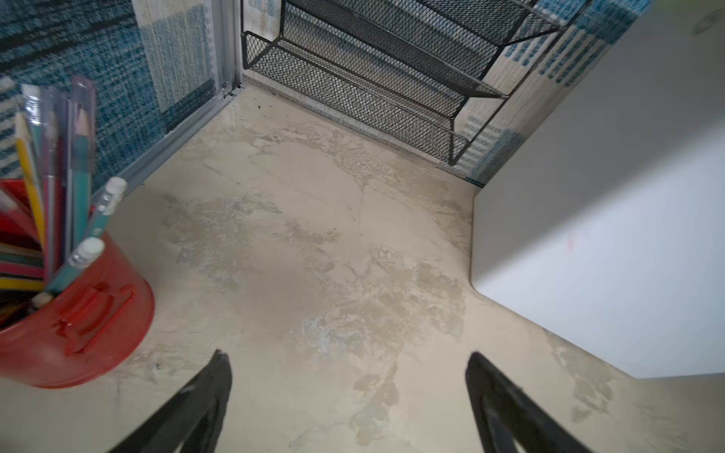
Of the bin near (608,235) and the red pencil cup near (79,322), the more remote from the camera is the bin.
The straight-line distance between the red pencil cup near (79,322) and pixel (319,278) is 0.194 meters.
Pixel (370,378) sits 0.254 meters from the camera.
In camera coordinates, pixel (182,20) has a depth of 0.333 meters.
